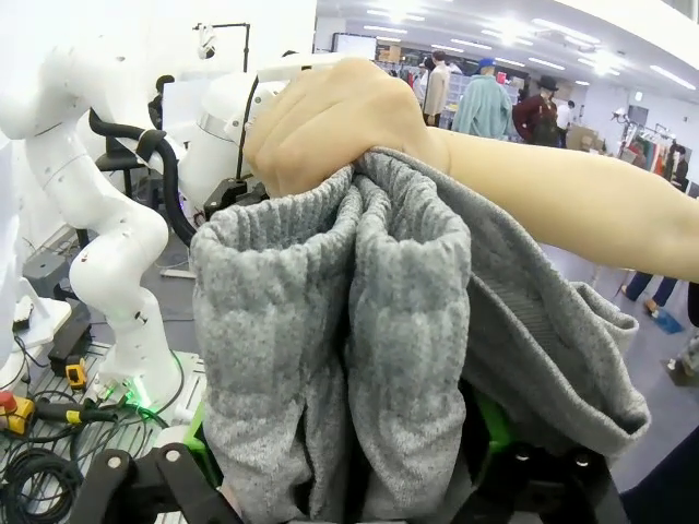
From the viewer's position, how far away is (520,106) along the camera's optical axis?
10.990 feet

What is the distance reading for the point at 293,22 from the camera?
3.237 metres

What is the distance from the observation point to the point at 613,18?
2842mm

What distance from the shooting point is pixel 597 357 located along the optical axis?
8.8 centimetres

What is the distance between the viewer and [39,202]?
7.465 ft

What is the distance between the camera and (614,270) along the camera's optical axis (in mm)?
3222

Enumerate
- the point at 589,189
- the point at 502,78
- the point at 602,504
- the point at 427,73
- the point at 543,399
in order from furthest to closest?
the point at 502,78
the point at 427,73
the point at 589,189
the point at 543,399
the point at 602,504

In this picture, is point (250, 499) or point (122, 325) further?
point (122, 325)

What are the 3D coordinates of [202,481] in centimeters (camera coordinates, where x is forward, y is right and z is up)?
(8.0, -3.5, -4.9)

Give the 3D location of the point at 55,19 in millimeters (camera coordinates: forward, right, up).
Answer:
(1815, -2120, 1824)

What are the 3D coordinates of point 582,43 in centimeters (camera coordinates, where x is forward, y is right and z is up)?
(420.9, 326.0, 322.9)

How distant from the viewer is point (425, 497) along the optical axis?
0.281ft

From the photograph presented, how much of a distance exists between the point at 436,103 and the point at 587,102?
276.0 centimetres

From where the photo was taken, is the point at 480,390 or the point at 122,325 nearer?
the point at 480,390

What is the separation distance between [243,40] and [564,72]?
208.25 inches

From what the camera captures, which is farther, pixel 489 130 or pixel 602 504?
pixel 489 130

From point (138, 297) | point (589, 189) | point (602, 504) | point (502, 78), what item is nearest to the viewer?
point (602, 504)

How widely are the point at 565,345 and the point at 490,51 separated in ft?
21.749

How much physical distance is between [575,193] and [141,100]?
0.498 metres

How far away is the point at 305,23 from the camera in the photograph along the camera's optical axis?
3.263 metres

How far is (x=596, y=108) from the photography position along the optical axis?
497.1 centimetres

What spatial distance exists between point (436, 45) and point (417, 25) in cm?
43.3

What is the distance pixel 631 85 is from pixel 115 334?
280.84 inches
